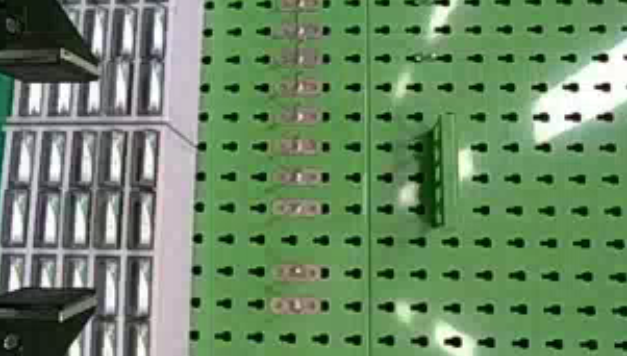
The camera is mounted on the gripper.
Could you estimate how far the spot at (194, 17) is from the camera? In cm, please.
71.3 centimeters
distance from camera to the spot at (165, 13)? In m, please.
0.601 meters
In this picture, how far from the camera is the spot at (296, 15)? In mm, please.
764 millimeters
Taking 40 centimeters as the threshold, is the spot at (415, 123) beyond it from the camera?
yes
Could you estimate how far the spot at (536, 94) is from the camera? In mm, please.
736 millimeters
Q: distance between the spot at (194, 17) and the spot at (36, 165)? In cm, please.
33.0 centimeters
